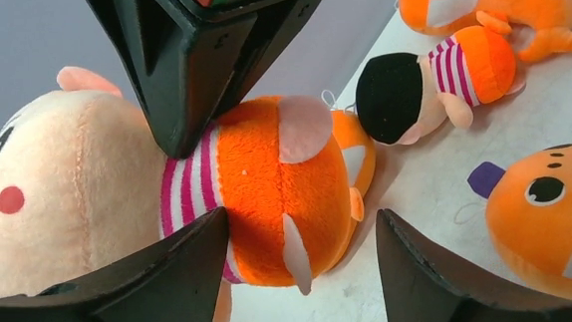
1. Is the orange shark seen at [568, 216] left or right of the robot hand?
Right.
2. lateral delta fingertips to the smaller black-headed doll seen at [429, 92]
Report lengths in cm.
Right: 12.1 cm.
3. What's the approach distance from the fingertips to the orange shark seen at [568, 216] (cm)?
5.0 cm.
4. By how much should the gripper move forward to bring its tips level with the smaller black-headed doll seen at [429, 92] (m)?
0.249 m.
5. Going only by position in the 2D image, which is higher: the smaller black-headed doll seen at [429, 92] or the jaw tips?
The smaller black-headed doll seen at [429, 92].
